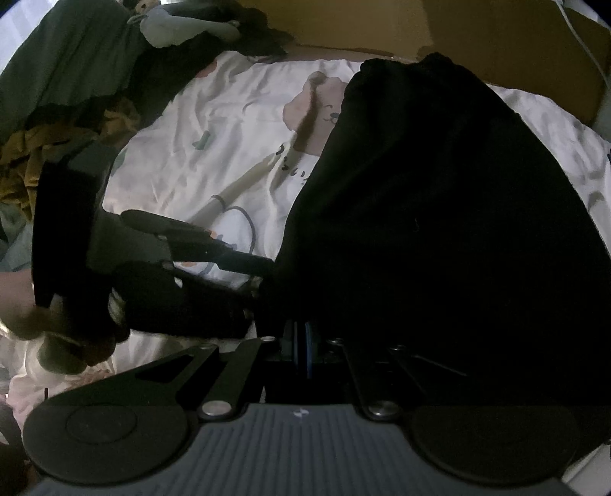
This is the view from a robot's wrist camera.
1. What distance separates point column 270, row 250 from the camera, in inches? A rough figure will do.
The depth is 11 in.
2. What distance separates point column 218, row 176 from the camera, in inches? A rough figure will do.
The depth is 13 in.
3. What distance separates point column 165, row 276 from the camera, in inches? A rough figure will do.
The depth is 6 in.
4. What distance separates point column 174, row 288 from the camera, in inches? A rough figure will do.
The depth is 6 in.
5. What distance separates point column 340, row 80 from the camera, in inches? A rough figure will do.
The depth is 16 in.
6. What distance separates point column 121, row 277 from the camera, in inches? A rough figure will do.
The depth is 5 in.
